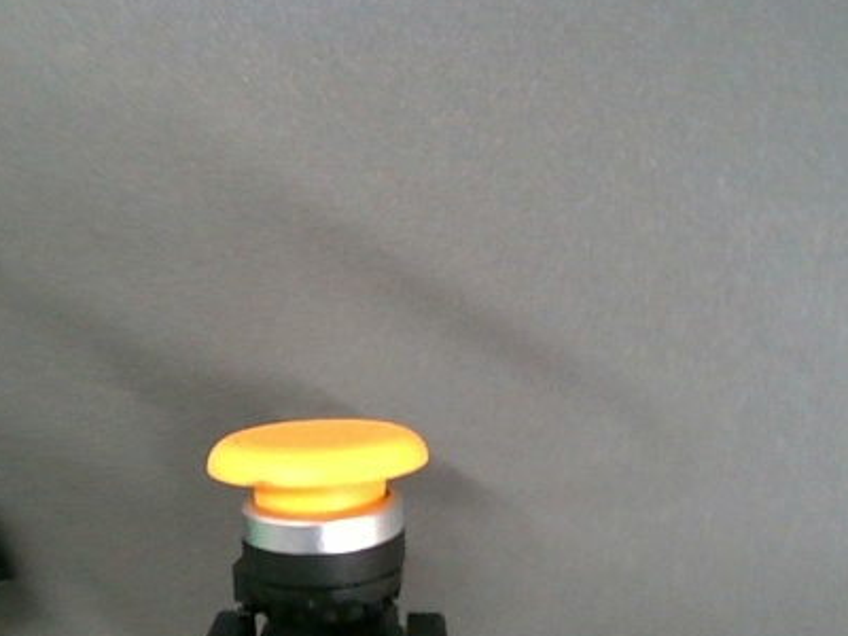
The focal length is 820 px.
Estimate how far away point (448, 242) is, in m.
0.183
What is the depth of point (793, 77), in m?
0.174
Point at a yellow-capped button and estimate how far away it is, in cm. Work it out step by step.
Position in the image: (314, 465)
Endpoints: (208, 467), (418, 467)
Apparent size = 418 - 208 = 210 px
Actual size ~ 3.6 cm
Distance from the camera = focal length * actual size / apparent size = 820 * 3.6 / 210 = 14.1 cm
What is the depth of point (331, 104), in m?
0.180
